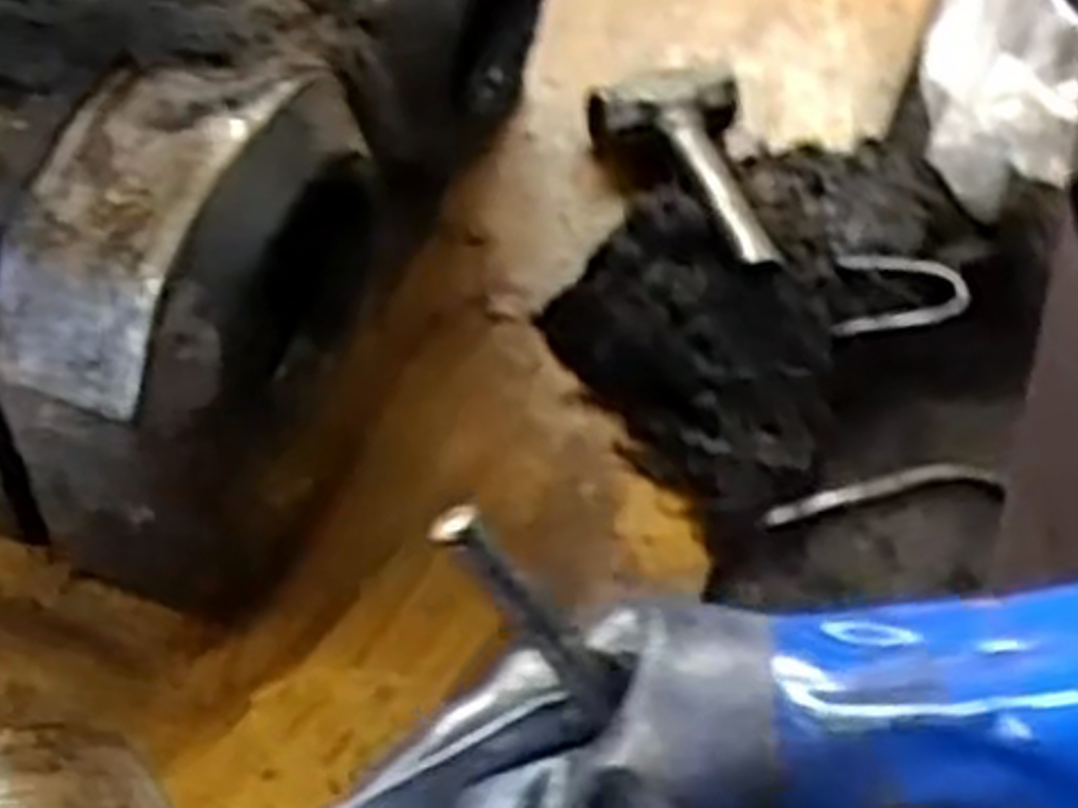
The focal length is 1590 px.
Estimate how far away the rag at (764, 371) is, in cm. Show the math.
Edges: (626, 449), (936, 179)
True span ≈ 24.4 cm
Span in pixels = sqrt((936 - 626)^2 + (449 - 179)^2) = 411 px
Depth = focal length * true span / span in pixels = 1590 * 24.4 / 411 = 94.4 cm
